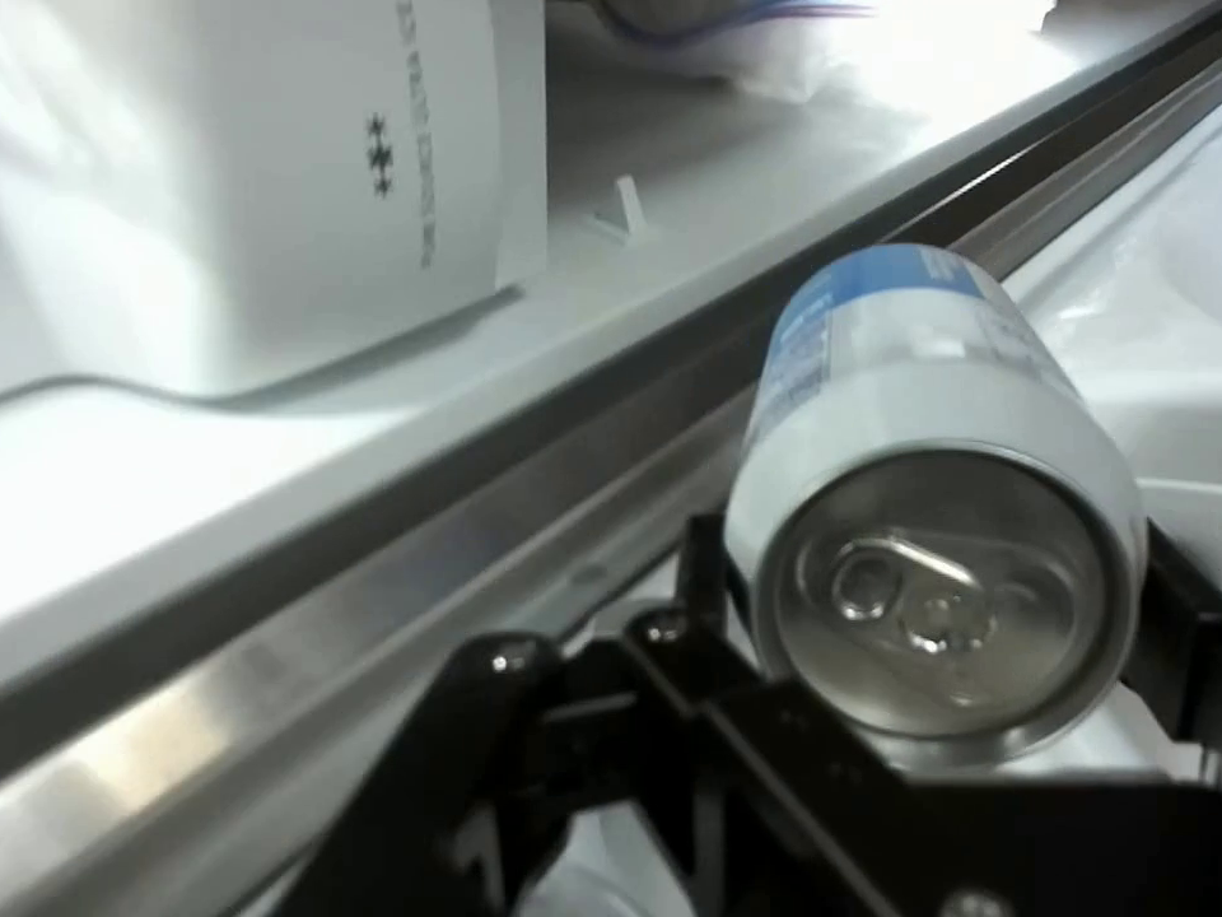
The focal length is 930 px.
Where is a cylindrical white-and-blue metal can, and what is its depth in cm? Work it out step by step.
Pixel: (927, 422)
Edges: (743, 446), (1146, 559)
Size in pixels = sqrt((1146 - 743)**2 + (559 - 446)**2) = 419 px
Actual size ~ 6.5 cm
Distance = focal length * actual size / size in pixels = 930 * 6.5 / 419 = 14.4 cm
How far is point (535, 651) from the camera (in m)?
0.114
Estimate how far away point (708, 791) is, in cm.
10.1
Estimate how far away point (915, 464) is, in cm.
13.8
